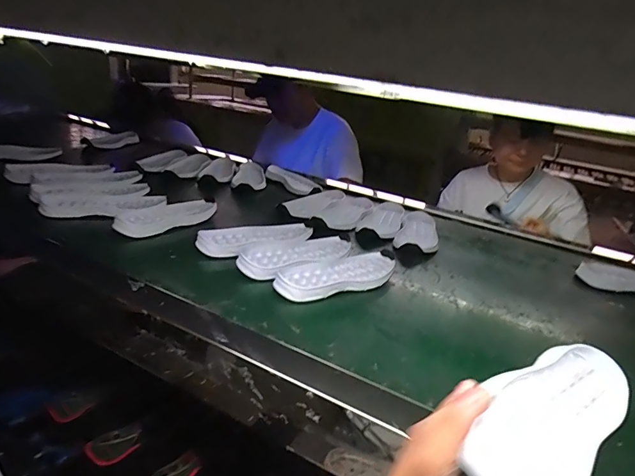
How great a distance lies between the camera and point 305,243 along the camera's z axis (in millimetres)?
691

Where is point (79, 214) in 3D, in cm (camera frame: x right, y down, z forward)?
(-40.3, -4.0, 71.6)

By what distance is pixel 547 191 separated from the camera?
120.0 cm

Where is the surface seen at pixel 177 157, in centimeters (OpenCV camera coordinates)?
(-37.4, -21.7, 111.7)

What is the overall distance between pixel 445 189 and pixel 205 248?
1.008 m

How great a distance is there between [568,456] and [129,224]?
654 mm

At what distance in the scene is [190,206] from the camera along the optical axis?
0.796 metres

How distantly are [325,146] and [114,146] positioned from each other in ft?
2.455

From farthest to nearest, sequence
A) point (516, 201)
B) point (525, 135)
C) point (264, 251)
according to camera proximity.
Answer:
1. point (516, 201)
2. point (525, 135)
3. point (264, 251)

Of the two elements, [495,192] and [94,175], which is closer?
[94,175]

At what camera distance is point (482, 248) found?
0.792 m

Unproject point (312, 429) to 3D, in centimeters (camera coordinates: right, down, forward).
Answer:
(-0.4, 18.2, 38.9)

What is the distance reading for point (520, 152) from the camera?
1.129 metres

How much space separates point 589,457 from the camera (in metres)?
0.256

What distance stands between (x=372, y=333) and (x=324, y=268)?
0.154 m

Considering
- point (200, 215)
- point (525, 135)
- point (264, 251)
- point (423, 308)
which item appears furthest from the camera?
point (525, 135)

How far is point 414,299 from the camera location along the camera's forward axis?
0.576m

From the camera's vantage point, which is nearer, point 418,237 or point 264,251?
point 264,251

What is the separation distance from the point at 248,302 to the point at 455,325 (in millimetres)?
268

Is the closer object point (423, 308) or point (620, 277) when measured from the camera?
point (423, 308)

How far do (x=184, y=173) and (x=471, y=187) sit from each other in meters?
0.893

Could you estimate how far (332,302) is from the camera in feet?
1.802

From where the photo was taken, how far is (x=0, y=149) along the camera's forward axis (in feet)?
3.434
